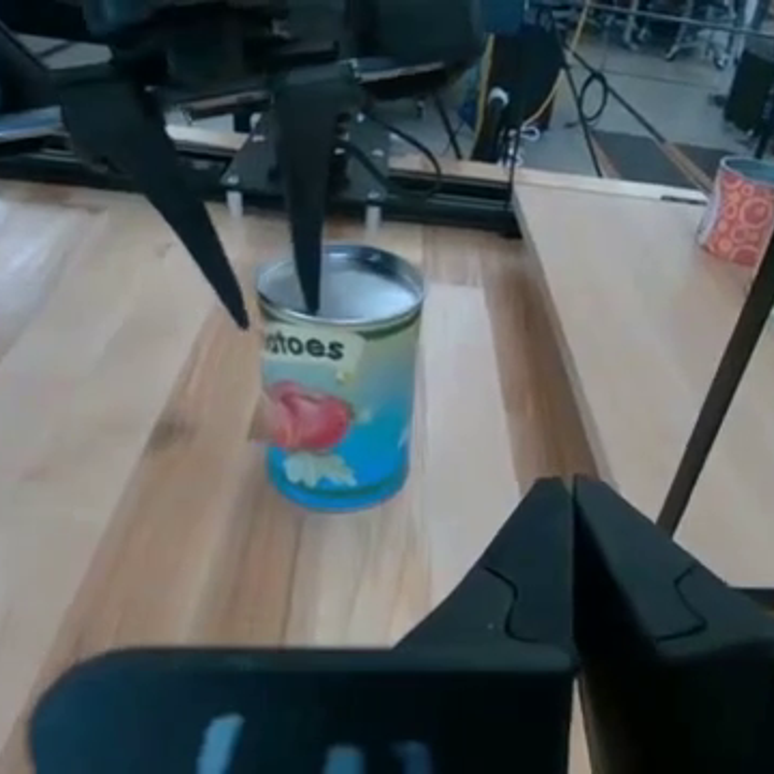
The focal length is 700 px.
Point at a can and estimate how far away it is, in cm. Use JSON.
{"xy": [338, 368], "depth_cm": 26.3}
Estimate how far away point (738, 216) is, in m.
0.490
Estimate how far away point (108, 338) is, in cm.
38.7
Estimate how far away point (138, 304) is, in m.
0.420
